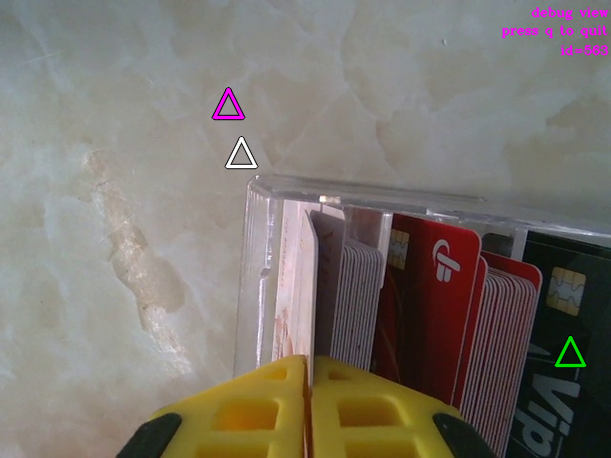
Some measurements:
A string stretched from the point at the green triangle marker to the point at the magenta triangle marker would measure 0.140 metres.
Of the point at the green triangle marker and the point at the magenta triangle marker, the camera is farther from the point at the magenta triangle marker.
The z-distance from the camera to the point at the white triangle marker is 0.153 metres.
